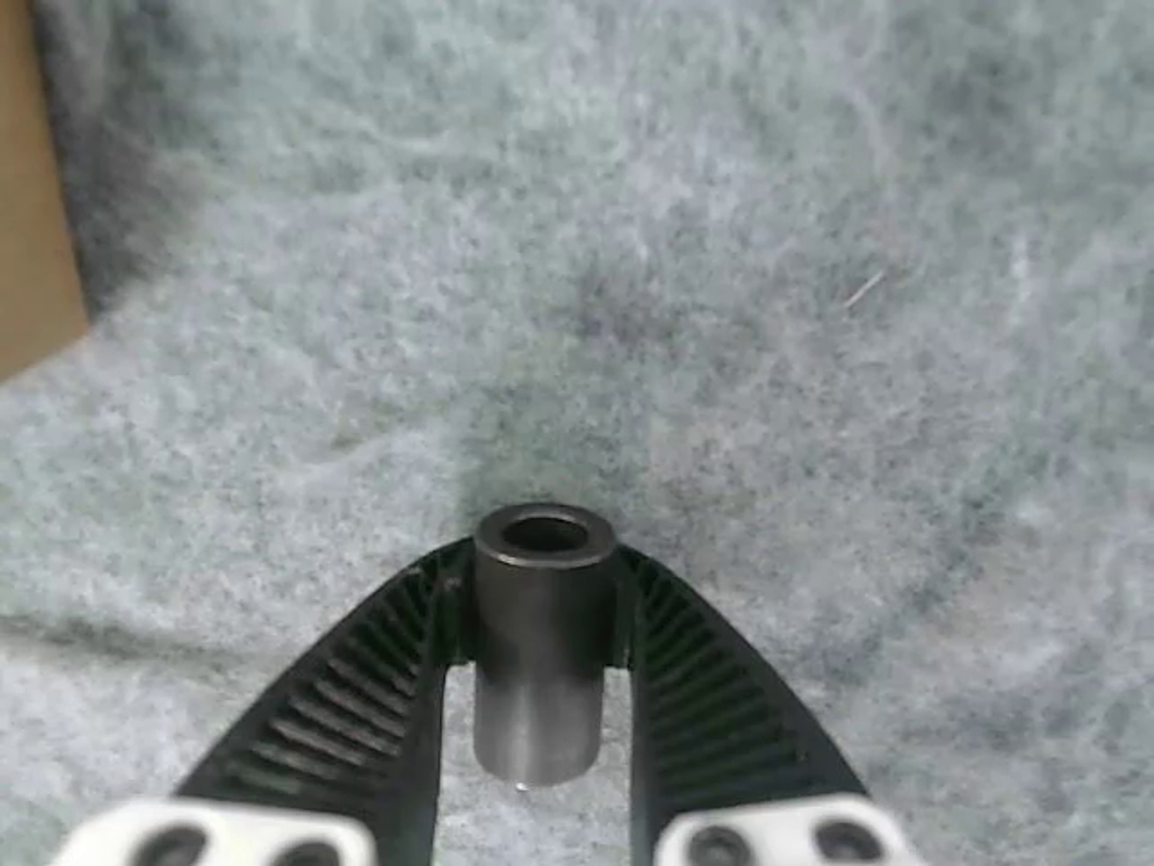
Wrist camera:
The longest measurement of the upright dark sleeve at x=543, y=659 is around 4 centimeters.
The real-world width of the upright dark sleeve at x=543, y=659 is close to 2 centimeters.
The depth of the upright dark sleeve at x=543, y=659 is 11 centimeters.
